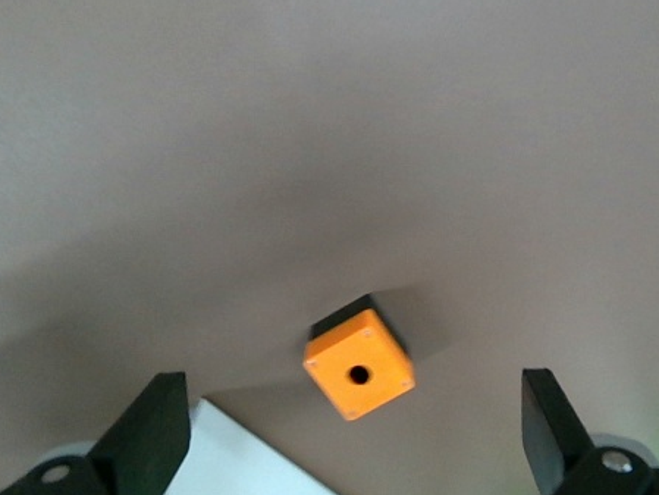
Query: What depth does the camera see the orange box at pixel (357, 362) at (centimeters)? Tell me briefly.
Result: About 51.4 cm from the camera.
